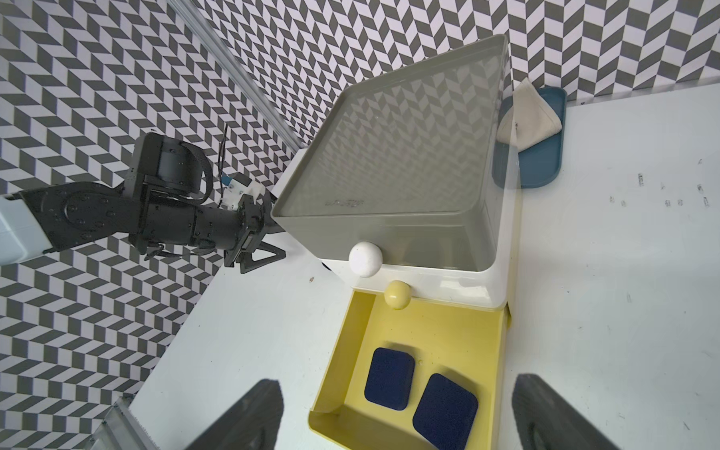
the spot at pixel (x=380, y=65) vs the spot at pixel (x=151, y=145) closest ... The spot at pixel (x=151, y=145)
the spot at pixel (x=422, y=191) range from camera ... 7.2 inches
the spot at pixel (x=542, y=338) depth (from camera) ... 10.8 inches
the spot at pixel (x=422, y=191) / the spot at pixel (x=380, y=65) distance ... 18.2 inches
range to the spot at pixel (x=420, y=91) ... 10.0 inches
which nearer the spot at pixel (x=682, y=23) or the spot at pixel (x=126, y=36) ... The spot at pixel (x=682, y=23)
